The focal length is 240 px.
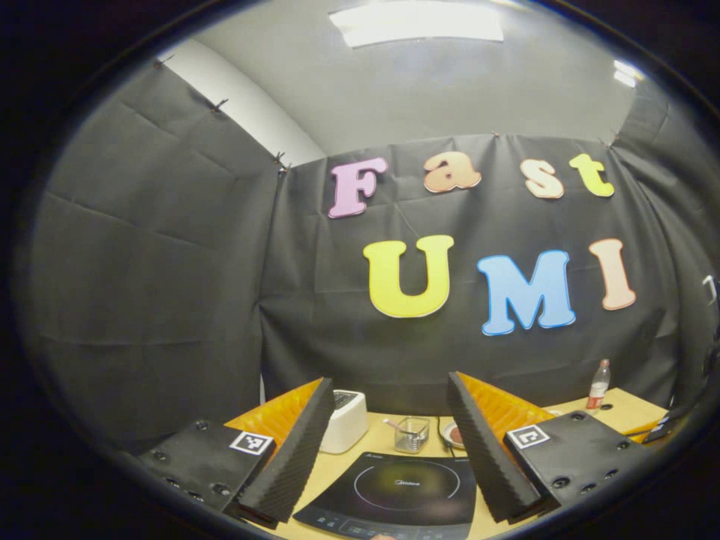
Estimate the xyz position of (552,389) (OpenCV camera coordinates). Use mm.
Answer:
(702, 510, 561)

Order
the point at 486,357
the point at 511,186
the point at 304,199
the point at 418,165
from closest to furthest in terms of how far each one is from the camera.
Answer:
the point at 486,357, the point at 511,186, the point at 418,165, the point at 304,199

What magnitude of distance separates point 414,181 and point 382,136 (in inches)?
79.37

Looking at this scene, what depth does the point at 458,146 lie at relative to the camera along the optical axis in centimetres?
103.6

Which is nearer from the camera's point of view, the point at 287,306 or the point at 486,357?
the point at 486,357

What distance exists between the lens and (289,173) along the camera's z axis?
1353 mm

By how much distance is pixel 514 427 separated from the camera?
0.063 metres

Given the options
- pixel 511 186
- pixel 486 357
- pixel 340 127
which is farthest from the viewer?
pixel 340 127

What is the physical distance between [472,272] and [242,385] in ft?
3.427

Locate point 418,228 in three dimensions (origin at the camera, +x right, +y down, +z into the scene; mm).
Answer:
(239, -195, 947)

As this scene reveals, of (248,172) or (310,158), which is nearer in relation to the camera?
(248,172)

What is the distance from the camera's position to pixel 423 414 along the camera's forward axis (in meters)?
0.750

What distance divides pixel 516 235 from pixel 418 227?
404 millimetres

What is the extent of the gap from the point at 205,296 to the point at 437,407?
1.003 metres

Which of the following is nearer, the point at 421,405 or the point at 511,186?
the point at 421,405

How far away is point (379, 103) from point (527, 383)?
2.943 meters

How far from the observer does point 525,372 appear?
63.6 centimetres

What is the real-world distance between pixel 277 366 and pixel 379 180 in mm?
1110

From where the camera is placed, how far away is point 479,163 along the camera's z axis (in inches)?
37.26

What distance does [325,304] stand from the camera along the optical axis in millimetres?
972

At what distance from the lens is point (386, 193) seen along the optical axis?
1.074 metres

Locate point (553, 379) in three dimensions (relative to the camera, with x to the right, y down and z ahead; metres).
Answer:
(0.700, 0.464, 0.573)

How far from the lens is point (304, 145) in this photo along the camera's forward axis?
8.111 feet
